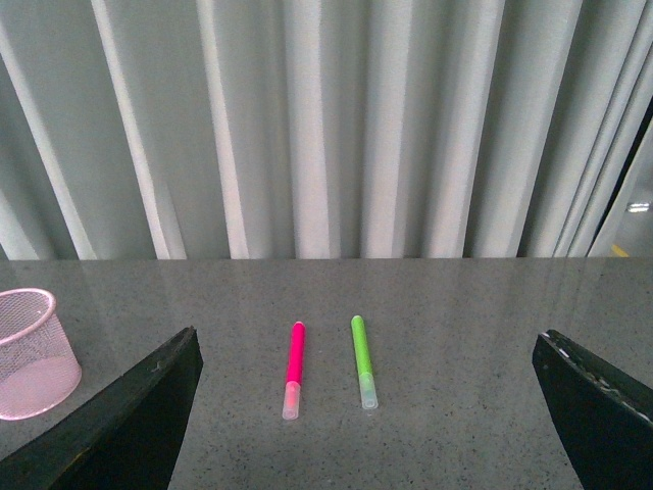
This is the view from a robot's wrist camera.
Query: Could you check which is nearer to the camera, point column 592, row 185 or the pink pen @ column 294, row 369? Return JSON.
Result: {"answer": "pink pen @ column 294, row 369"}
Query: Is the camera more than 0.2 m away from point column 478, row 19? Return JSON.
Result: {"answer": true}
Query: Depth difference? point column 504, row 35 vs. point column 111, row 455. Answer in metres. Round it. Return JSON.
Result: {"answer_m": 0.46}
Query: please estimate depth for the cup @ column 33, row 352
Answer in metres. Round it. Return JSON.
Result: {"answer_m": 0.37}
Query: How far is the cup @ column 33, row 352 to the pink pen @ column 294, row 369? Answer in metres. Round it. Return JSON.
Result: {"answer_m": 0.25}
Query: How much distance separates the camera from point column 310, row 181? Answer in metres. Round it. Return JSON.
Result: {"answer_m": 0.61}
Query: Say the depth of point column 617, row 169. Answer in metres. Round it. Return JSON.
Result: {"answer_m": 0.57}
